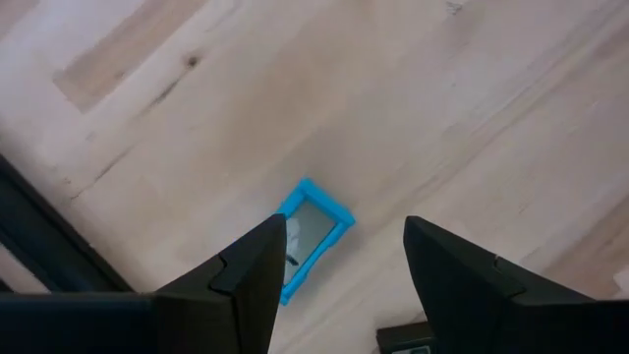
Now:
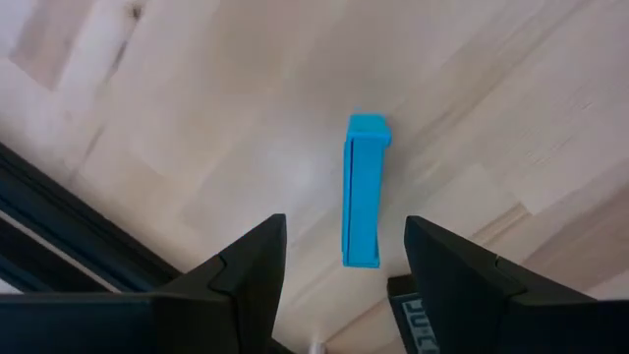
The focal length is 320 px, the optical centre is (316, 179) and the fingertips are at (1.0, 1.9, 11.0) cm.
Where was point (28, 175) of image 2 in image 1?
[25, 192]
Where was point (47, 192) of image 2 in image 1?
[38, 210]
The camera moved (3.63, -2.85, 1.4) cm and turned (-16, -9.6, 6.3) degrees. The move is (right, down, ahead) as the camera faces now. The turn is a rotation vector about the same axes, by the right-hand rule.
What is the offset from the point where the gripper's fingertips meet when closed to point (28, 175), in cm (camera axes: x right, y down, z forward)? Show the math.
Same point in image 1: (25, 192)
Lens distortion: small
Without the rotation = (25, 192) rotated by (16, 9.6, -6.3) degrees = (106, 131)
Disparity in x = 106 - 28 = 78 px
Pixels from centre = 106 - 316 = -210 px
Depth = (focal length * move right - pixels from centre * move ahead) / disparity = (320 * 3.63 - (-210) * 1.4) / 78 = (1161.6 - (-294)) / 78 = 1455.6 / 78 = 18.7 cm
Right of the camera ≈ -17.1 cm
Down from the camera ≈ -0.2 cm
From the fingertips = (right, down, depth) - fingertips = (-17.1, -0.2, 18.7) - (1.0, 1.9, 11.0) = (-18.1, -2.1, 7.7) cm
Between the fingers? no
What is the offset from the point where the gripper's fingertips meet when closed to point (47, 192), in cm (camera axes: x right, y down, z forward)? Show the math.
Same point in image 1: (38, 210)
Lens distortion: small
Without the rotation = (38, 210) rotated by (16, 9.6, -6.3) degrees = (121, 146)
Disparity in x = 121 - 47 = 74 px
Pixels from centre = 121 - 316 = -195 px
Depth = (focal length * move right - pixels from centre * move ahead) / disparity = (320 * 3.63 - (-195) * 1.4) / 74 = (1161.6 - (-273)) / 74 = 1434.6 / 74 = 19.4 cm
Right of the camera ≈ -16.6 cm
Down from the camera ≈ 0.8 cm
From the fingertips = (right, down, depth) - fingertips = (-16.6, 0.8, 19.4) - (1.0, 1.9, 11.0) = (-17.6, -1.1, 8.4) cm
Between the fingers? no
